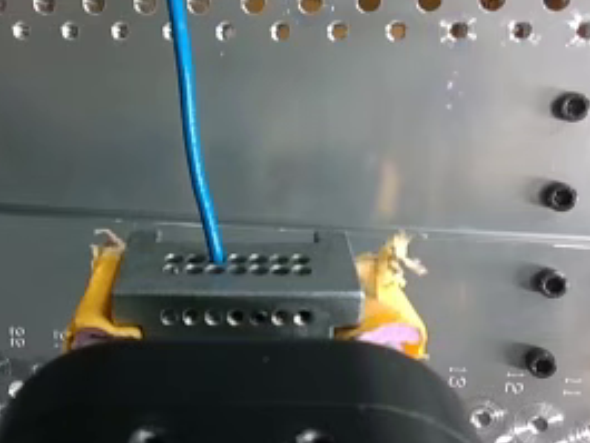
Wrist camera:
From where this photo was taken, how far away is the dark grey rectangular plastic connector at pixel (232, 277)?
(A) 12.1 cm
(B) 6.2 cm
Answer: A
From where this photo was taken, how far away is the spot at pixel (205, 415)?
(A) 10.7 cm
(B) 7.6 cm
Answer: B
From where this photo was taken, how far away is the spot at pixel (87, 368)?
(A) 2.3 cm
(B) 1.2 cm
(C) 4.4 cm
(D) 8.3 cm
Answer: D
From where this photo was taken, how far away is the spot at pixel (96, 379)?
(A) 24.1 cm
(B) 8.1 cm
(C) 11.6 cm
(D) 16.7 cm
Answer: B
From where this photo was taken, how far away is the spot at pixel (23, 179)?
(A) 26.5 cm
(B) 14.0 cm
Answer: A
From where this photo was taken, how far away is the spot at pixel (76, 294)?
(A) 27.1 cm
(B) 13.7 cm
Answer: A
